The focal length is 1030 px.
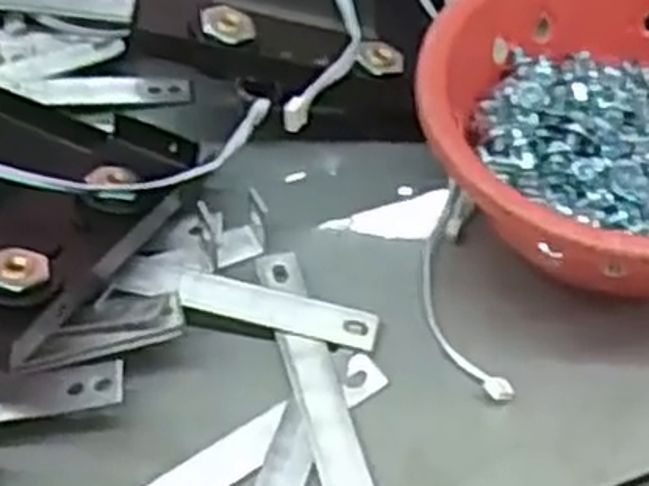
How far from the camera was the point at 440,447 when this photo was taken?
15.19 inches

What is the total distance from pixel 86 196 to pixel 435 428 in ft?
0.560

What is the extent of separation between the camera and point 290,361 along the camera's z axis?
41.1 centimetres

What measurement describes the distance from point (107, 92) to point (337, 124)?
0.365 ft

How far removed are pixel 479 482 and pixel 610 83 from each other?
0.648 feet

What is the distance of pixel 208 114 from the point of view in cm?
52.9

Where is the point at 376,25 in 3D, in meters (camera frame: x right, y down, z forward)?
(0.027, -0.110, 0.529)

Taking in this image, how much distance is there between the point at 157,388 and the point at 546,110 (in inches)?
8.00

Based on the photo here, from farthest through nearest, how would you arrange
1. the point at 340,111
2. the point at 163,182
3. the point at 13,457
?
the point at 340,111
the point at 163,182
the point at 13,457

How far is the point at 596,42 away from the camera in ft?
1.569

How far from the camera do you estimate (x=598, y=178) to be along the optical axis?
0.437 m

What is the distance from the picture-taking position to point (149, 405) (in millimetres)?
417

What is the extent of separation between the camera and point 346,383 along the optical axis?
405mm

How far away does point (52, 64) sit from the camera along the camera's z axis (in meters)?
0.523

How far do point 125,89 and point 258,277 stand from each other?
0.462 feet

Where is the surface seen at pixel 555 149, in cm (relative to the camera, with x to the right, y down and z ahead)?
(10.0, -4.1, 44.2)

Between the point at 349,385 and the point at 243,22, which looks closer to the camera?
the point at 349,385

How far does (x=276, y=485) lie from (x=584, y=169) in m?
0.187

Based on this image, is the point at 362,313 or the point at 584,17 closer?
the point at 362,313

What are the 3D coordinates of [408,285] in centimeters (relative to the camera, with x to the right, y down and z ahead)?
(3.6, 1.8, 43.5)

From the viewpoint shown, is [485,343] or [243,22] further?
[243,22]

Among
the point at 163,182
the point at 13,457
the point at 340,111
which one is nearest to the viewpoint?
the point at 13,457

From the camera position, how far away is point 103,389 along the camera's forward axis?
1.304 feet
